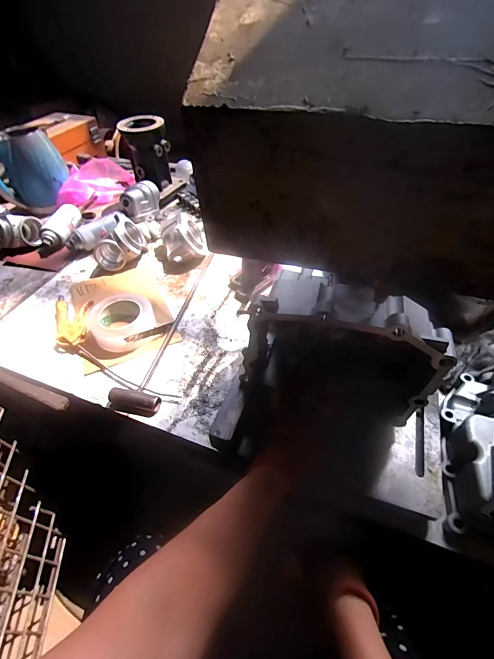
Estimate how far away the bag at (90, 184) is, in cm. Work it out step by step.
Opposite edges: (61, 187), (135, 181)
Actual span ≈ 23.4 cm
Apparent span = sqrt((135 - 61)^2 + (187 - 181)^2) = 74 px
Focal length ≈ 340 px
Distance = focal length * actual span / apparent span = 340 * 23.4 / 74 = 107.5 cm
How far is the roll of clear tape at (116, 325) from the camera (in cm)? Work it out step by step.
Opposite edges: (87, 323), (156, 323)
Actual span ≈ 13.5 cm
Apparent span = 156 - 87 = 69 px
Distance = focal length * actual span / apparent span = 340 * 13.5 / 69 = 66.5 cm
